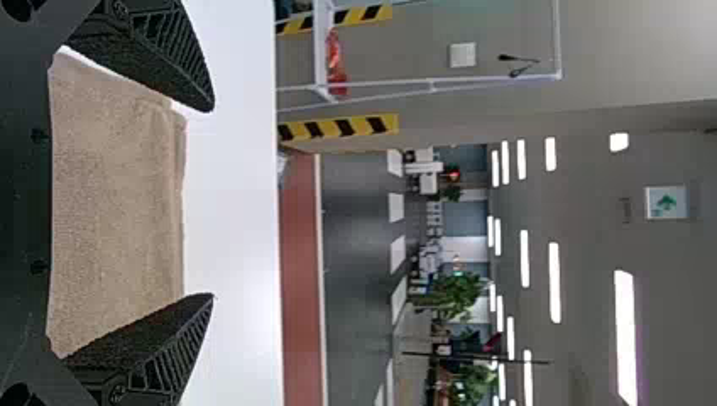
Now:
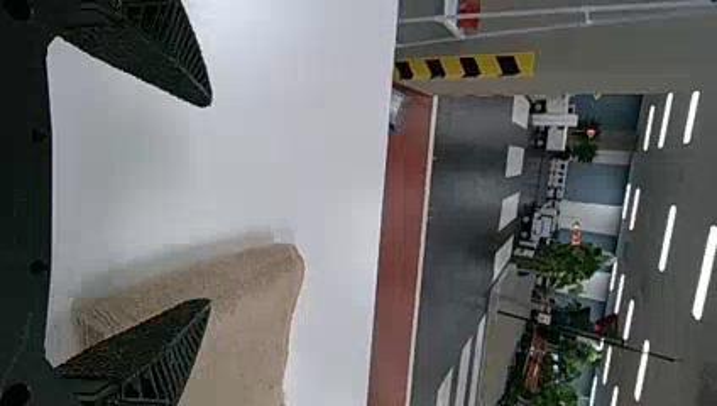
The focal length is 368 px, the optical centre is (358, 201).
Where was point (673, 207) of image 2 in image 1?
[524, 231]
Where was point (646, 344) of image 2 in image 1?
[527, 353]
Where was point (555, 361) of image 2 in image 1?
[460, 389]
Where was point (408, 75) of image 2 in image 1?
[289, 136]
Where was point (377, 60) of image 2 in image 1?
[262, 134]
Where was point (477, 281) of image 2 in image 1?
[379, 326]
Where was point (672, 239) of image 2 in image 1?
[528, 258]
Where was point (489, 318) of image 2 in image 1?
[396, 362]
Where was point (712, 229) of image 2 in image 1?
[551, 245]
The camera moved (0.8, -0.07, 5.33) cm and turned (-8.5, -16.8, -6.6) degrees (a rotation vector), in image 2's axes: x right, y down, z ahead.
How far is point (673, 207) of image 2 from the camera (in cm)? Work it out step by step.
Same point in image 1: (524, 231)
Lens distortion: small
With the camera's turn undone = (524, 231) rotated by (8.5, 16.8, 6.6) degrees = (675, 206)
Parallax in x = 675 - 673 = 2 px, too small to triangulate
Estimated depth ~ 652.7 cm
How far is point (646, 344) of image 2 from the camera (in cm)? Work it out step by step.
Same point in image 1: (527, 353)
Lens distortion: small
With the camera's turn undone = (527, 353) rotated by (8.5, 16.8, 6.6) degrees = (647, 342)
Parallax in y = 342 - 344 = -2 px, too small to triangulate
Estimated depth ~ 670.7 cm
